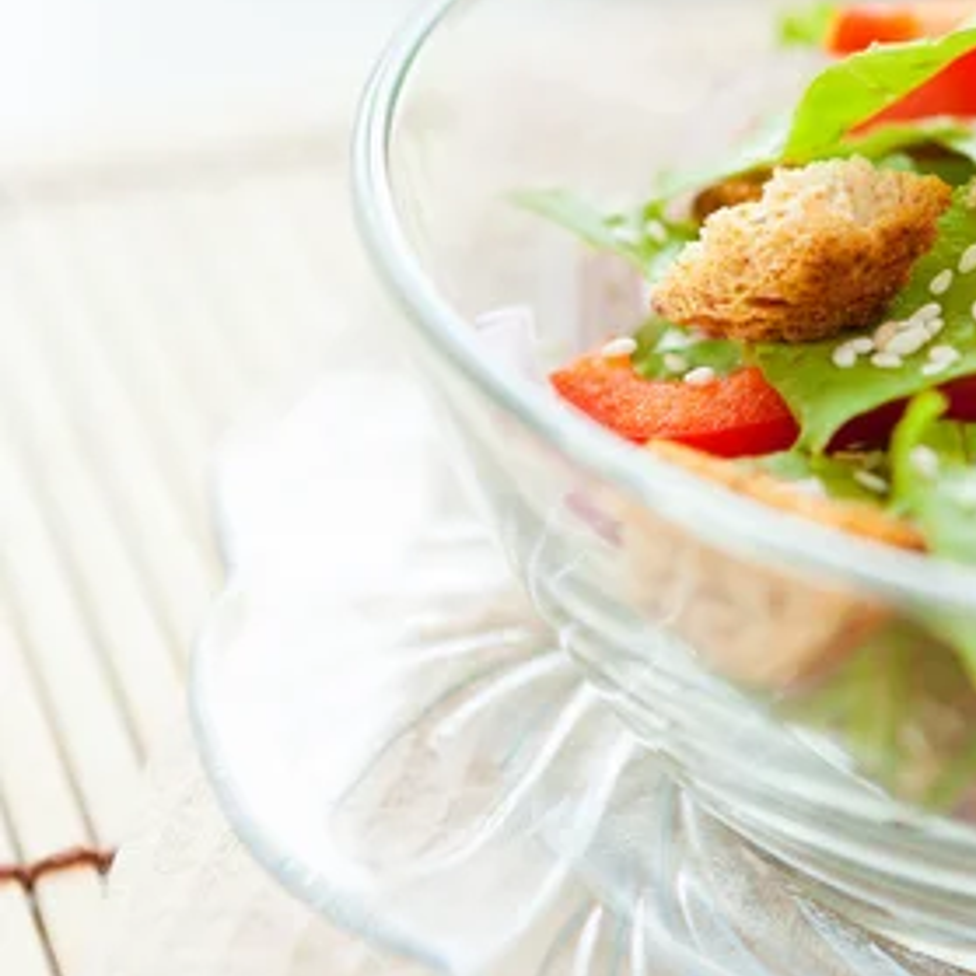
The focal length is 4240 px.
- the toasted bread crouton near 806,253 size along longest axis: 26 mm
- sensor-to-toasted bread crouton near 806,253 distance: 342 mm
